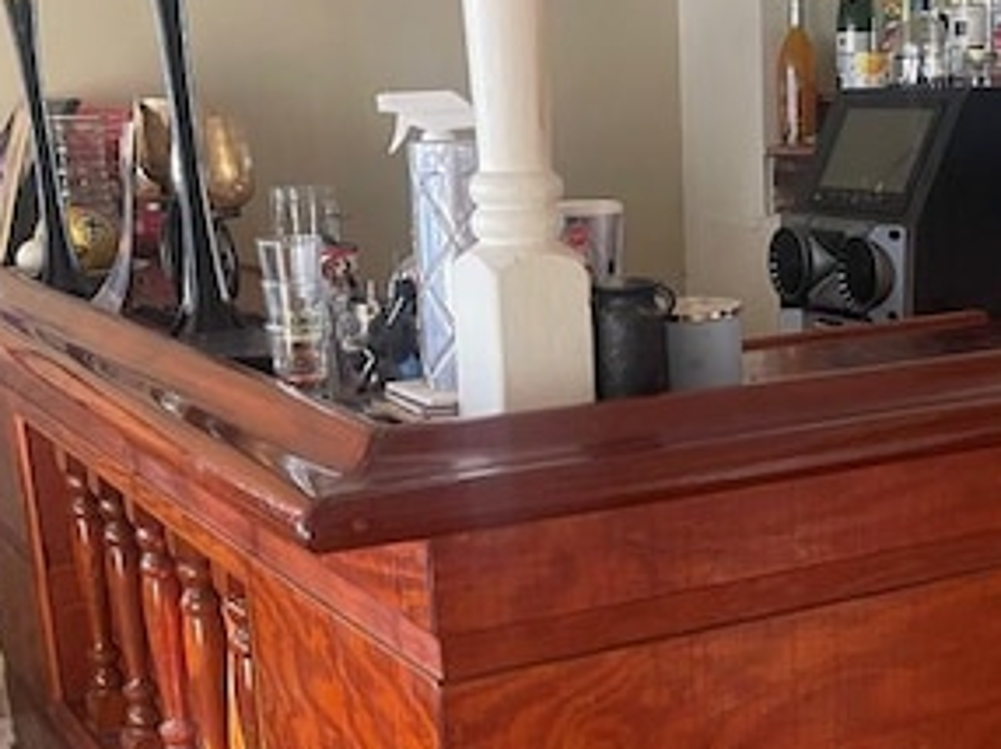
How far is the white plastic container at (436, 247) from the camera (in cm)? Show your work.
Endpoints: (403, 90), (451, 401)
Actual span ≈ 27.6 cm
Span in pixels = sqrt((451 - 403)^2 + (401 - 90)^2) = 315 px
Focal length ≈ 1710 px
Depth = focal length * actual span / span in pixels = 1710 * 27.6 / 315 = 149.8 cm
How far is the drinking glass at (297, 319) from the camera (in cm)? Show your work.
Endpoints: (289, 234), (301, 386)
Actual span ≈ 15.9 cm
Span in pixels = sqrt((301 - 289)^2 + (386 - 234)^2) = 152 px
Depth = focal length * actual span / span in pixels = 1710 * 15.9 / 152 = 178.9 cm
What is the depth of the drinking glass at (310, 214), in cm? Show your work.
Endpoints: (269, 214), (341, 214)
Actual span ≈ 9.0 cm
Span in pixels = 341 - 269 = 72 px
Depth = focal length * actual span / span in pixels = 1710 * 9.0 / 72 = 213.8 cm
